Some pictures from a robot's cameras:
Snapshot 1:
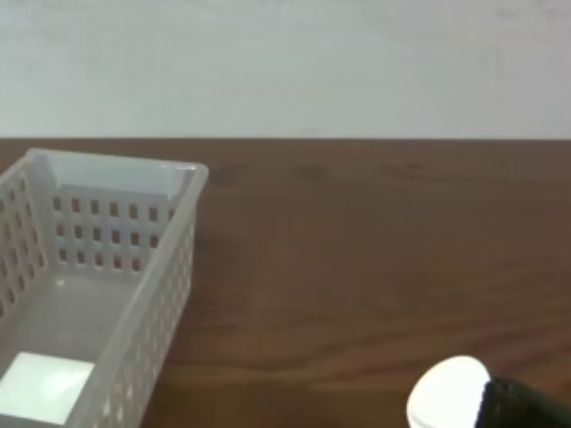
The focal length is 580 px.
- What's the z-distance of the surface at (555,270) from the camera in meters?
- About 0.450 m from the camera.
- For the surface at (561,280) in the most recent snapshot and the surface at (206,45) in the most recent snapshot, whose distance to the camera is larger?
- The surface at (206,45) in the most recent snapshot is more distant.
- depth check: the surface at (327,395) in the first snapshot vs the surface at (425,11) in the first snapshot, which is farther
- That's the surface at (425,11) in the first snapshot.
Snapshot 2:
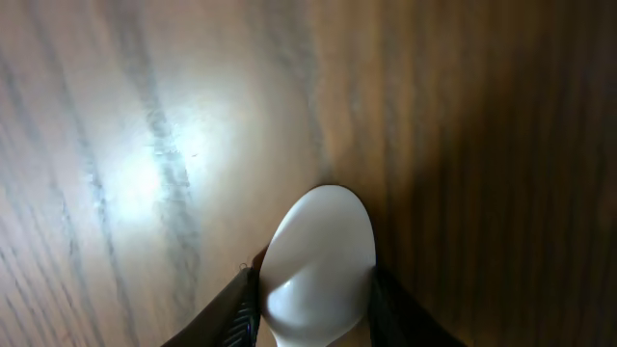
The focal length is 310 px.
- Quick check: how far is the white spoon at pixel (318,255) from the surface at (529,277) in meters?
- The distance is about 0.066 m.
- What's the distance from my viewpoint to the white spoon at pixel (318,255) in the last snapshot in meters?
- 0.084 m.
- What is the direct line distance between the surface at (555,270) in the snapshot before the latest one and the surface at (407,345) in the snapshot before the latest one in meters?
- They're about 0.151 m apart.
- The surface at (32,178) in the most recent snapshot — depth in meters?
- Approximately 0.091 m.
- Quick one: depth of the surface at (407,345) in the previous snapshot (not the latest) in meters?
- Roughly 0.366 m from the viewpoint.
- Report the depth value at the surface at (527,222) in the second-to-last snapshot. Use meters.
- Looks like 0.510 m.
